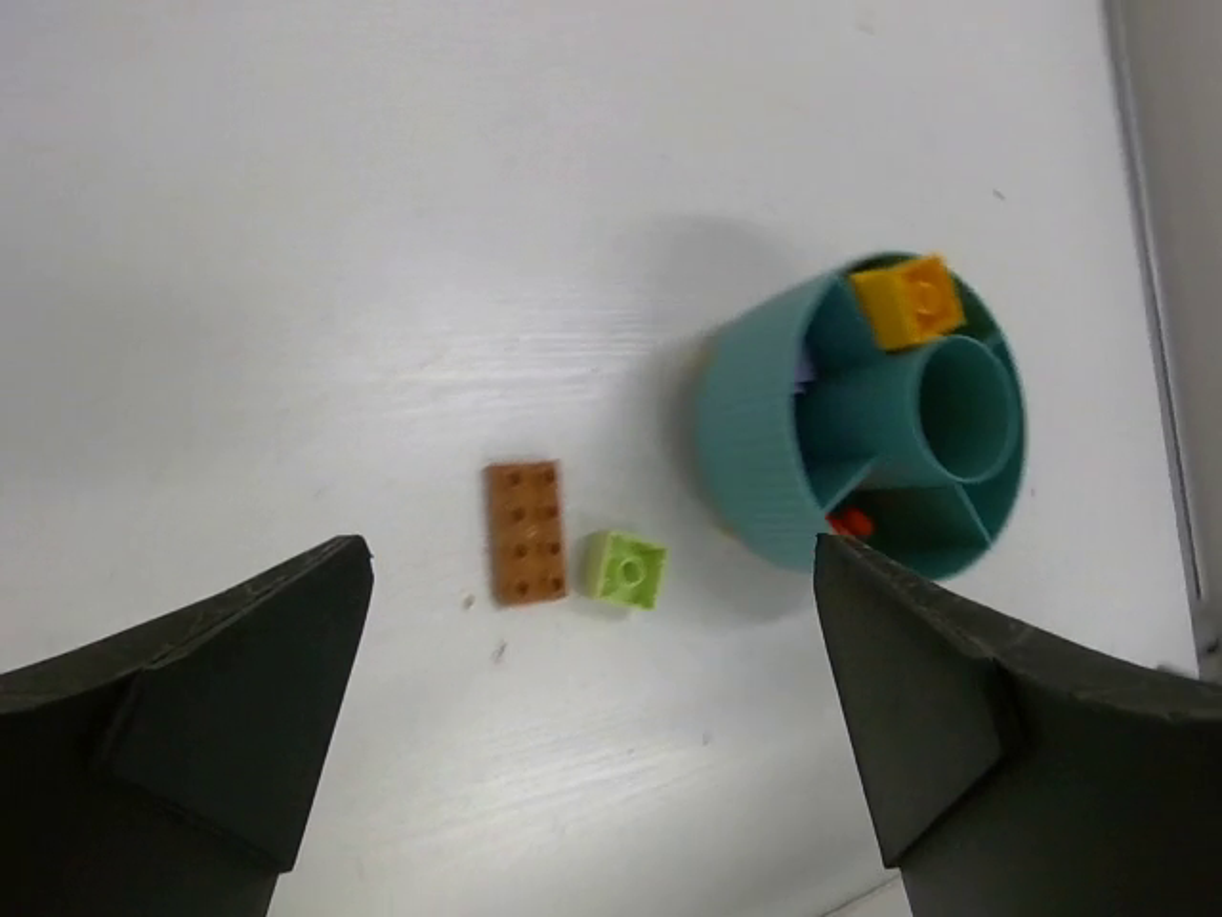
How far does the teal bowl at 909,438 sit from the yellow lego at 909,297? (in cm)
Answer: 6.0
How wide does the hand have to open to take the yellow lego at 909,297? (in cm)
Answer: 3.9
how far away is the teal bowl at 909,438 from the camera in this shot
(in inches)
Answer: 11.8
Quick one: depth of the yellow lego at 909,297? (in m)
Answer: 0.310
